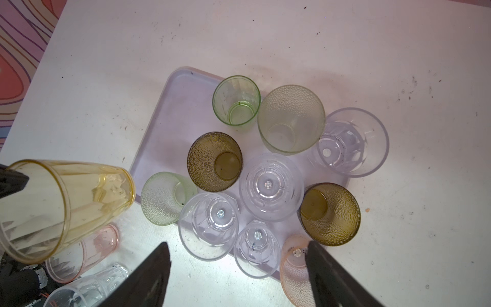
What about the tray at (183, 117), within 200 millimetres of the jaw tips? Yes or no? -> no
